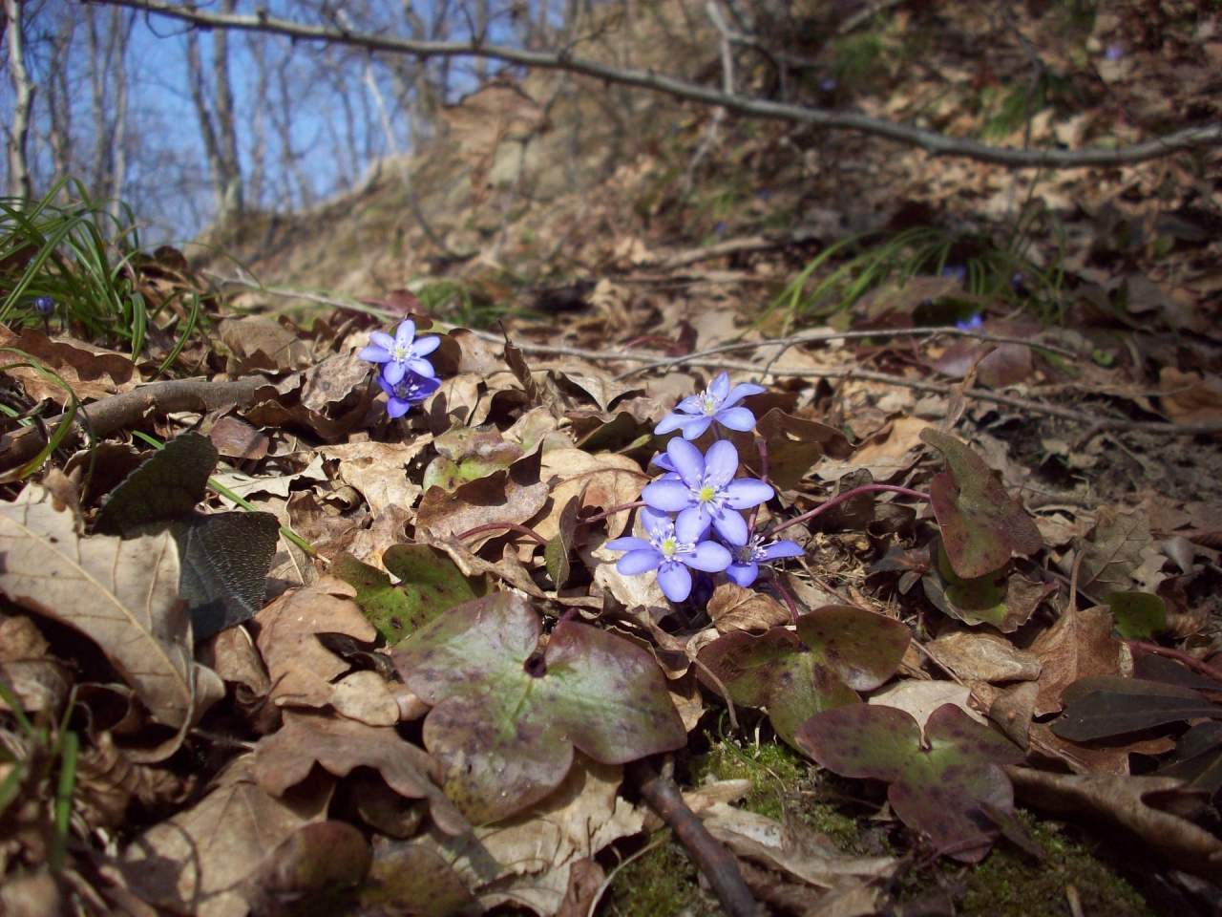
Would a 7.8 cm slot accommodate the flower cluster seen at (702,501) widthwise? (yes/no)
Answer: Yes.
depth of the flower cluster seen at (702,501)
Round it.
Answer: Around 20 cm.
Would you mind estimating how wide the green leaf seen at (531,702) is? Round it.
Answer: Maybe 6 cm.
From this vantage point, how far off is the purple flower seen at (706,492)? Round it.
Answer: Approximately 20 cm.
